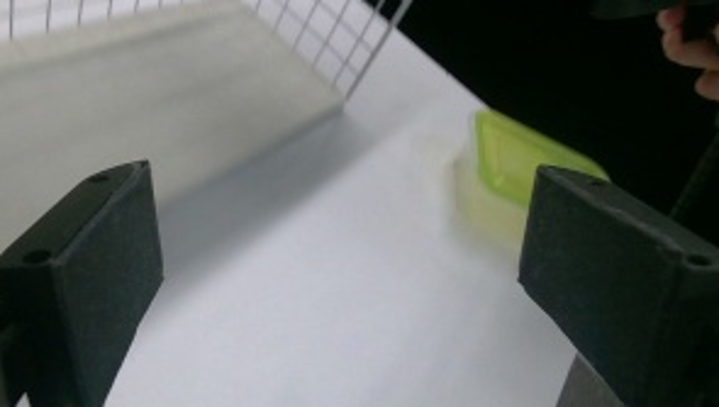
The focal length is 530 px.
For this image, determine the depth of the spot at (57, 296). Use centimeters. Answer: 6.7 centimeters.
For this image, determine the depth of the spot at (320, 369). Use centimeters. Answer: 31.0 centimeters.
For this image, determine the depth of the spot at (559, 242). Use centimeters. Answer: 9.9 centimeters.
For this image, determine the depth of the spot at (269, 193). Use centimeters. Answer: 37.4 centimeters.
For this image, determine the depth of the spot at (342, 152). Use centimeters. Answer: 44.4 centimeters.
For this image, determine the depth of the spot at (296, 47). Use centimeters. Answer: 48.0 centimeters.
